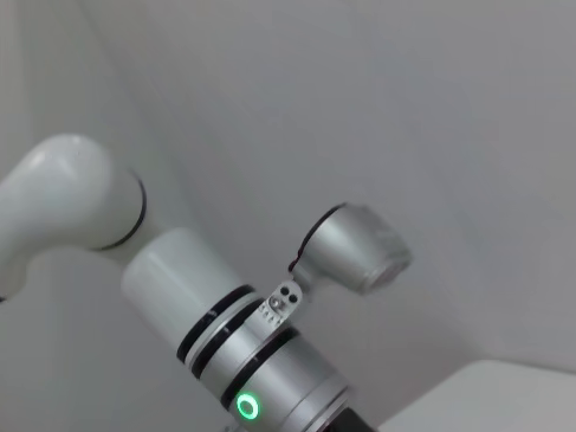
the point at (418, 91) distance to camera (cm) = 69.6
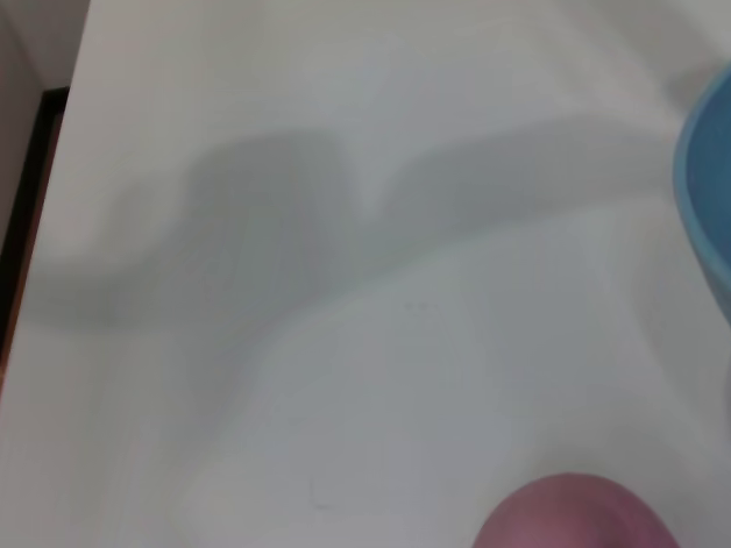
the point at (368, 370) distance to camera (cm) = 28.9
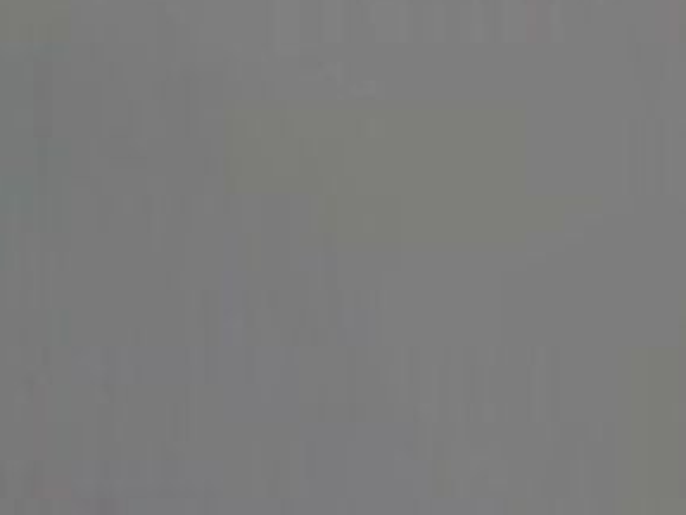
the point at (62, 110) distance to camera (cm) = 34.4
